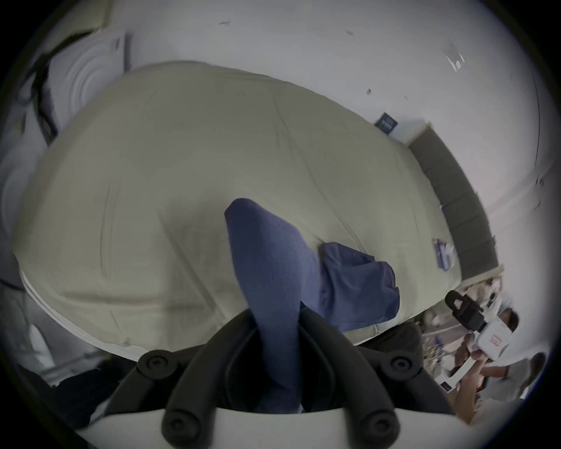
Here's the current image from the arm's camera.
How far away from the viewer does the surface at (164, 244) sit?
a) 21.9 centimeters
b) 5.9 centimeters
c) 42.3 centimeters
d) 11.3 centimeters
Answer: a) 21.9 centimeters
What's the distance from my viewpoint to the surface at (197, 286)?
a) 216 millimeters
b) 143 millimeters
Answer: a) 216 millimeters
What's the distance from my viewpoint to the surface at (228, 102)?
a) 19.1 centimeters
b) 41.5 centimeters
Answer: b) 41.5 centimeters
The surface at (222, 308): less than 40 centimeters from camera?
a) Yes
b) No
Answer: a) Yes
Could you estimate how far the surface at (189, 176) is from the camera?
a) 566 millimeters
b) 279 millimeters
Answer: b) 279 millimeters
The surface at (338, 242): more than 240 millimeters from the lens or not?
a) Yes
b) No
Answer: a) Yes
